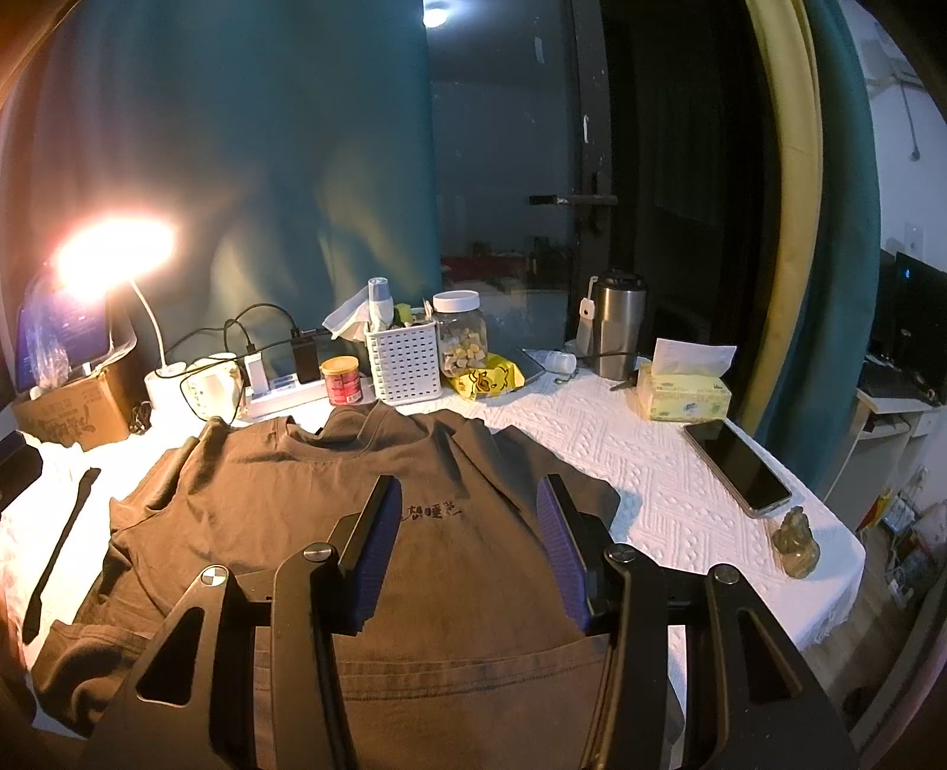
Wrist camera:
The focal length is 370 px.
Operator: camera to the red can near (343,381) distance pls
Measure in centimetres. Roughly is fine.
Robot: Approximately 50 centimetres.
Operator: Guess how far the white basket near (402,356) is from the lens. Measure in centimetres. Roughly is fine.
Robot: 49 centimetres or so.
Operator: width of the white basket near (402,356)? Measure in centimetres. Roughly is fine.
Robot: Close to 9 centimetres.
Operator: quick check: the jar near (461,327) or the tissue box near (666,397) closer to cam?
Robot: The tissue box is closer.
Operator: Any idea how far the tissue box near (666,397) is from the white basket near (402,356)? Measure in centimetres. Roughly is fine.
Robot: My estimate is 35 centimetres.
